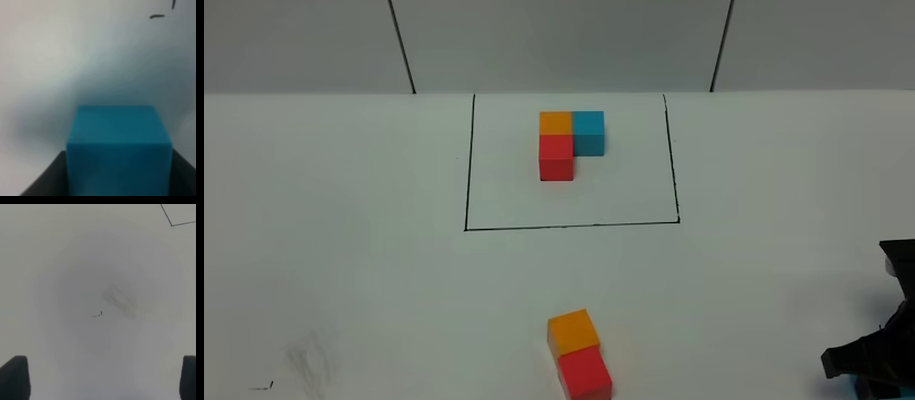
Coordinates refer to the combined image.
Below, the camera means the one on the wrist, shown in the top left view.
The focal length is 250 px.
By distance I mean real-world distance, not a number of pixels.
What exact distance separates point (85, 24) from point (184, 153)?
89 mm

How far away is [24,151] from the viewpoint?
142mm

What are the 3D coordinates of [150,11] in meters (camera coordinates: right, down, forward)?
(0.025, -0.041, 0.118)

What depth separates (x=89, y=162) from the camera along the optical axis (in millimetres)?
104

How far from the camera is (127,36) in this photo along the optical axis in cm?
12.2

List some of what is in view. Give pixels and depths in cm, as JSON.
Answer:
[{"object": "light blue block", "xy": [119, 147], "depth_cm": 10.2}]

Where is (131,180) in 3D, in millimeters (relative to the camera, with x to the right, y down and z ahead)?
(14, 35, 106)

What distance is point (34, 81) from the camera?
130 millimetres

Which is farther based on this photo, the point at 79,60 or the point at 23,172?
the point at 79,60

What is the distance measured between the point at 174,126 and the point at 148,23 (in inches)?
2.23

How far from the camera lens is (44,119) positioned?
0.448 feet

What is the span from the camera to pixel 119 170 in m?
0.105

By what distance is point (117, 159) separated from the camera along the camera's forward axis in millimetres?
103

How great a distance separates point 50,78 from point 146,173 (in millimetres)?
66

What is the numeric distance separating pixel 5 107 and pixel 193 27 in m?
0.104

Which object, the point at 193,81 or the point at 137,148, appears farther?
the point at 193,81

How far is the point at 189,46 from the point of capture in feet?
0.402
